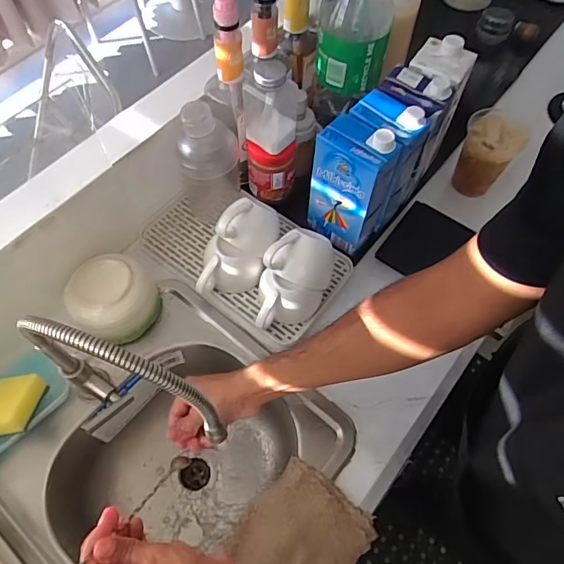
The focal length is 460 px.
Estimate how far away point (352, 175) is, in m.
0.627
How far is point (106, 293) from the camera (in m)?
0.615
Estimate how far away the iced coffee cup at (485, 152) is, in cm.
75.0
